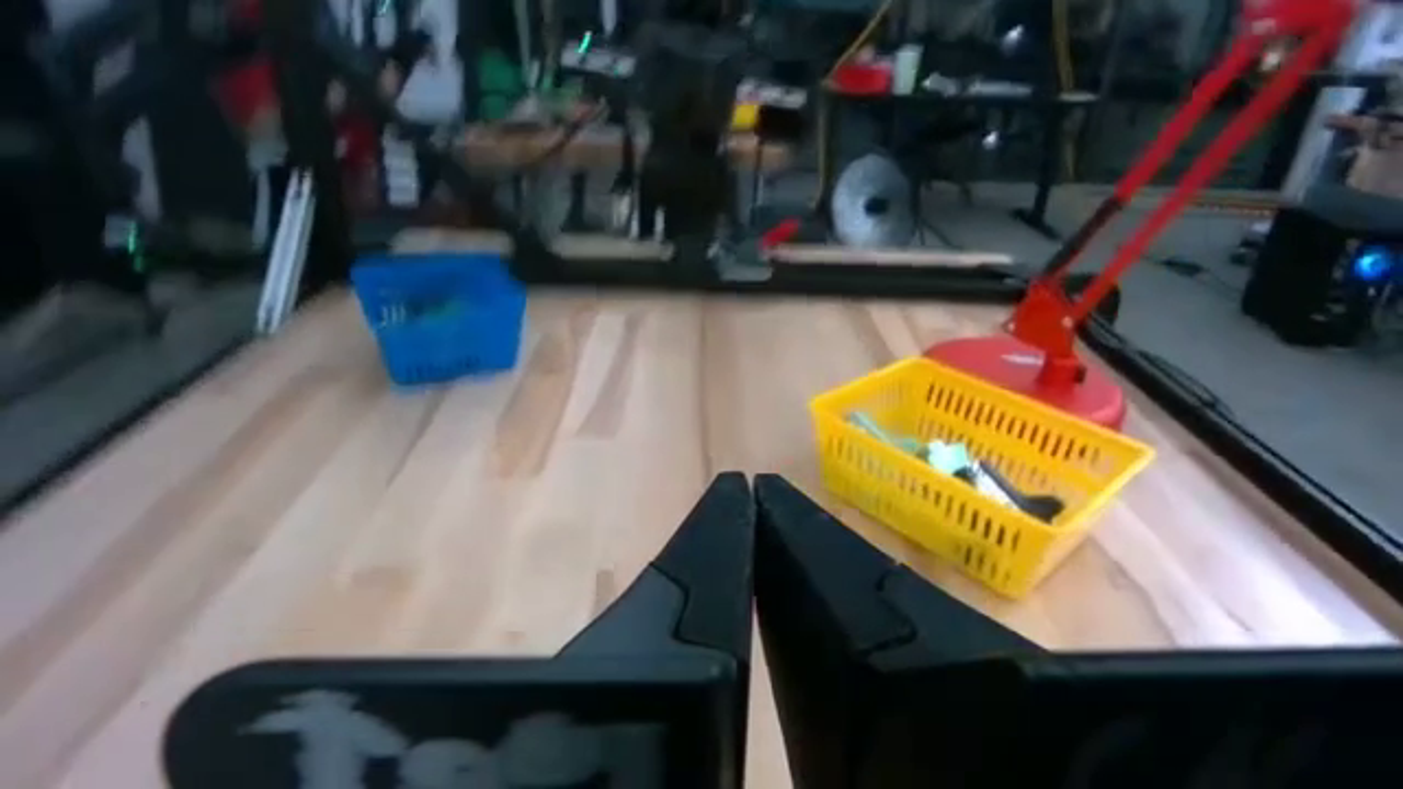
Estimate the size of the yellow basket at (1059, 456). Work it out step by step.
Physical span ~ 14.7 cm
Opposite edges: (812, 416), (1089, 525)
Span in the image = sqrt((1089 - 812)**2 + (525 - 416)**2) = 298 px
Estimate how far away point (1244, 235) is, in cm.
408.4
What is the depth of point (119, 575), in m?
0.34
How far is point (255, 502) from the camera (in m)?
0.40
